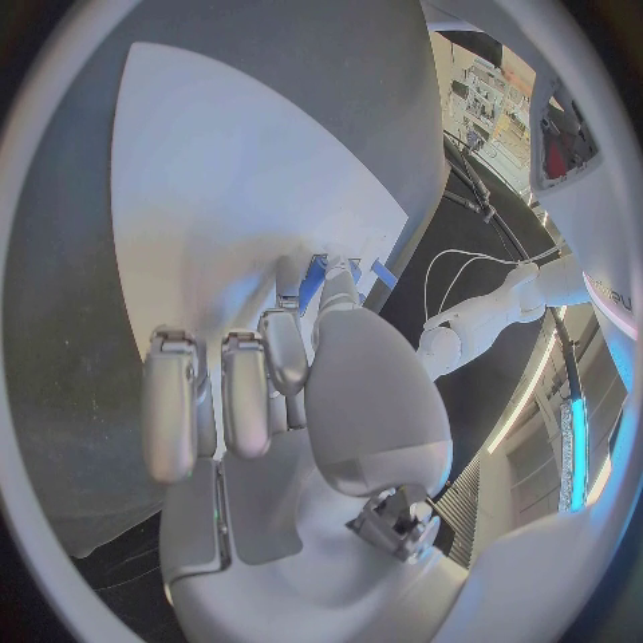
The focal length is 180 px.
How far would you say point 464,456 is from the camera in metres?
0.771

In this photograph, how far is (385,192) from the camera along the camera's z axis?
7.35 inches

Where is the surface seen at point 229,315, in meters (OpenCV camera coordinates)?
(-0.059, -0.003, 0.116)

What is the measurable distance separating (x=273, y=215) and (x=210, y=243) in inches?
1.55

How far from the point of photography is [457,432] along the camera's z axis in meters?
0.789

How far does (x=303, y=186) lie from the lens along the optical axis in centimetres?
10.3

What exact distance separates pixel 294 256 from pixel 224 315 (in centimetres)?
6.1

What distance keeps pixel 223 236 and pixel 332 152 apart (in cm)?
8.5

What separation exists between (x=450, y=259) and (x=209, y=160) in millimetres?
826

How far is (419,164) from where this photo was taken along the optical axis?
222 mm

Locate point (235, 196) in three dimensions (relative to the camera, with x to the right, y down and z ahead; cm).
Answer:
(-3.9, -4.8, 7.5)

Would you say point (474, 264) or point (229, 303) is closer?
point (229, 303)

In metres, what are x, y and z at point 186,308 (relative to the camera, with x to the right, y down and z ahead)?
(-0.071, -0.006, 0.086)

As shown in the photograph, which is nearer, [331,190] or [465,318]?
[331,190]

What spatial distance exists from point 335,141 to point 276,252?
0.074 meters

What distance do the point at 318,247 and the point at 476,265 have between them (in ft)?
2.596

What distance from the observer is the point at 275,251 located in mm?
117

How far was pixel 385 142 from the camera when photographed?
136 millimetres

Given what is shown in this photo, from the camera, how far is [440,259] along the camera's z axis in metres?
0.629

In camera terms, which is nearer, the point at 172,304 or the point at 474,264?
the point at 172,304

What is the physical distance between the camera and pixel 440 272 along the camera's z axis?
0.642 m

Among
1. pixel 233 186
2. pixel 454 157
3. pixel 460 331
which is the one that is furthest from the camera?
pixel 454 157

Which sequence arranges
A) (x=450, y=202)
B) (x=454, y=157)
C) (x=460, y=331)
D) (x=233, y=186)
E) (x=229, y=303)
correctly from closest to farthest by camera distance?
1. (x=233, y=186)
2. (x=229, y=303)
3. (x=460, y=331)
4. (x=454, y=157)
5. (x=450, y=202)
